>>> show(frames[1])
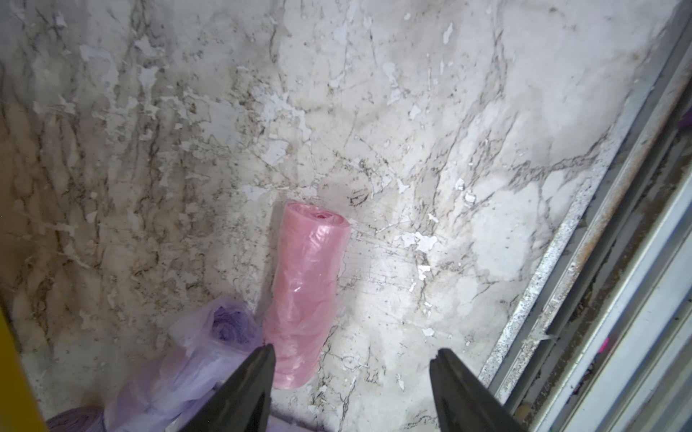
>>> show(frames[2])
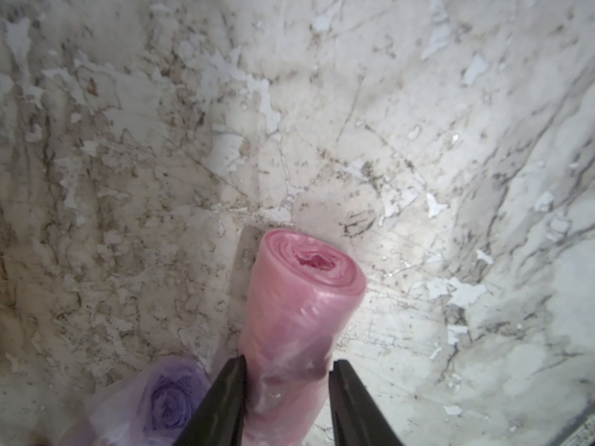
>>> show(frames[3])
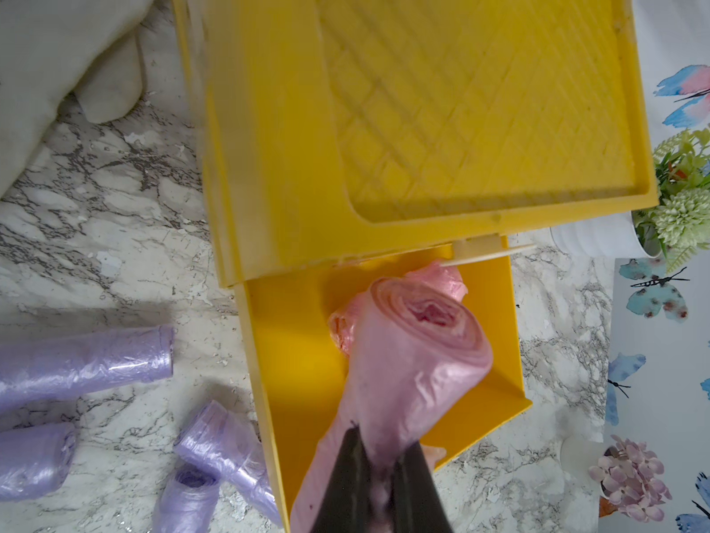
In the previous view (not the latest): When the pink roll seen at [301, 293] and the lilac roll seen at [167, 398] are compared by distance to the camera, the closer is the pink roll.
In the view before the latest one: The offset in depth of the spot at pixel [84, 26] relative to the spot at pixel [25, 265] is -0.03 m.
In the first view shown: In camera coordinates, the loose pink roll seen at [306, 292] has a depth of 0.13 m.
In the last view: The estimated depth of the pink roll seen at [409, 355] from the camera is 0.07 m.
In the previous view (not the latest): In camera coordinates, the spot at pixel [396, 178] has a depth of 0.09 m.
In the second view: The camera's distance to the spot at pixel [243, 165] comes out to 0.09 m.
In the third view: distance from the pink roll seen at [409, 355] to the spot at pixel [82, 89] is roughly 0.28 m
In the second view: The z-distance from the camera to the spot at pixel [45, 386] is 0.14 m.
